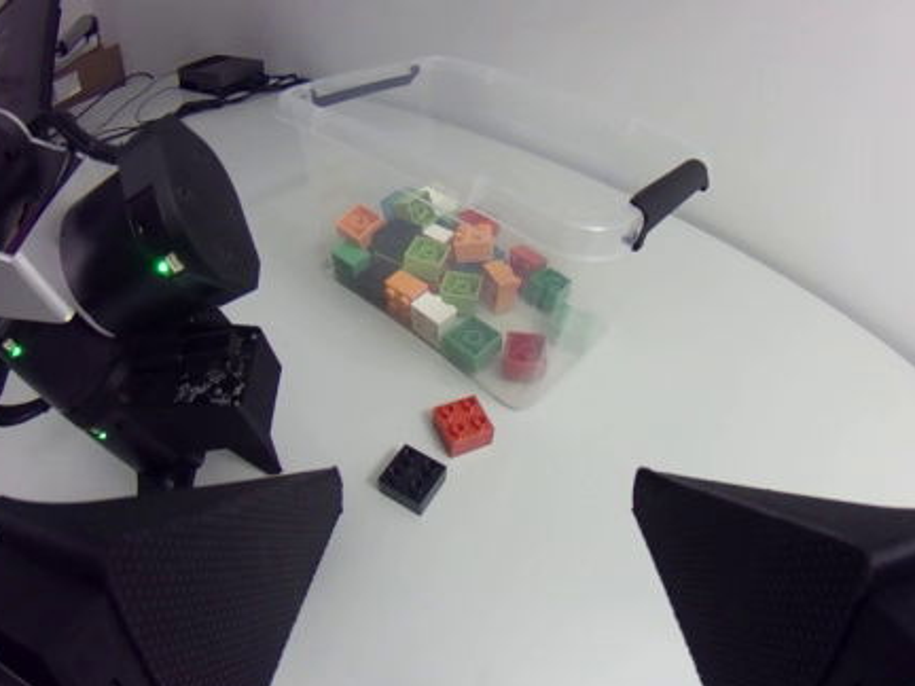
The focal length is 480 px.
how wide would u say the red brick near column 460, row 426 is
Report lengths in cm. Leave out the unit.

3.7

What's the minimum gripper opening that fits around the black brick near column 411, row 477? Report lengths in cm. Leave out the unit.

3.4

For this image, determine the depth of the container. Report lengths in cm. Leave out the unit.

40.2

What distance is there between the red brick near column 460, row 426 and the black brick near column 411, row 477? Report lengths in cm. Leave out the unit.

4.8

